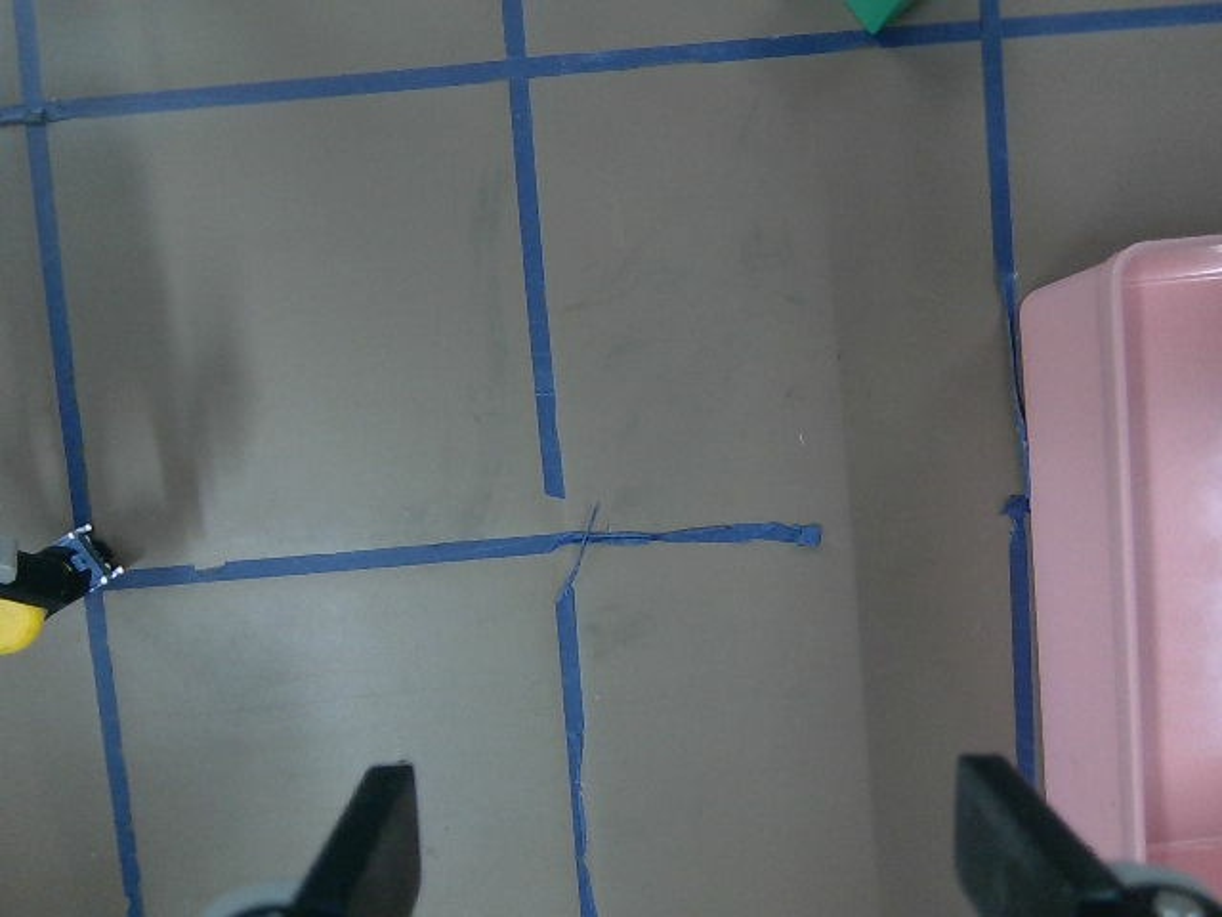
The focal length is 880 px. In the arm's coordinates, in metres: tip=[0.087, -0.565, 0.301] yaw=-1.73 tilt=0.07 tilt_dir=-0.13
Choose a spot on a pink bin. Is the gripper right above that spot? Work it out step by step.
Pink bin: at (1104, 682)
Where the gripper would land: (642, 556)
Error right in the picture ≈ 0.201 m
Error up in the picture ≈ -0.050 m
Picture right, in the arm's axes = (cos(yaw), sin(yaw)) = (cos(-1.73), sin(-1.73)) = (-0.159, -0.987)
Picture up, in the arm's axes = (-sin(yaw), cos(yaw)) = (0.987, -0.159)
Move = error right × picture right + error up × picture up = 0.201 × (-0.159, -0.987) + (-0.050) × (0.987, -0.159) = (-0.081, -0.190) m
Target = tip + move = (0.087, -0.565) + (-0.081, -0.190) = (0.006, -0.755) m
Distance to move = √((-0.081)² + (-0.190)²) = 0.207 m
Lined up (within 0.02 m)? 0.207 ≥ 0.02, so no
